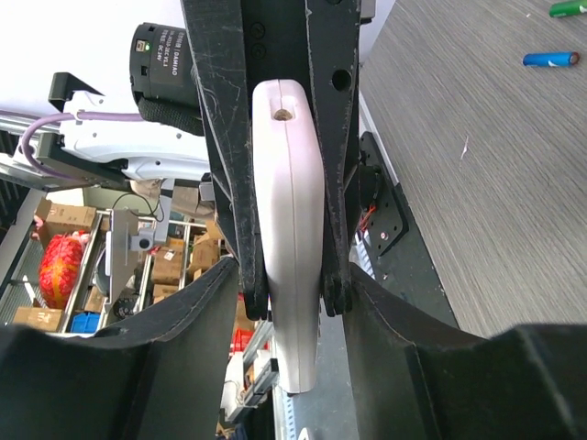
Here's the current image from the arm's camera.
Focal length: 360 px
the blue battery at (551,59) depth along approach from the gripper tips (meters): 0.195
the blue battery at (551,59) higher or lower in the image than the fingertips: higher
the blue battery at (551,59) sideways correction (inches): right: 8.0
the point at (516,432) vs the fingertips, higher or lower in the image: lower
